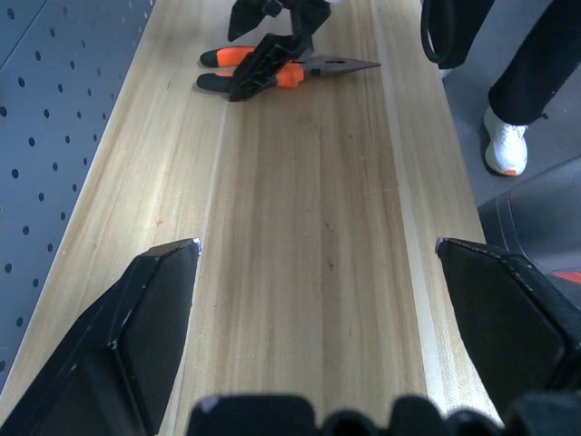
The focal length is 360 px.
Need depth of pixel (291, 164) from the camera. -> ~278 millimetres
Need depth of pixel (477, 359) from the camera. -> ~83 millimetres
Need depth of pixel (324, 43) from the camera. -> ~352 millimetres
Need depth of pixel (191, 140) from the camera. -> ~290 millimetres
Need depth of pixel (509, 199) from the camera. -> ~346 millimetres
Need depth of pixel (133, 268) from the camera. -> ~76 millimetres
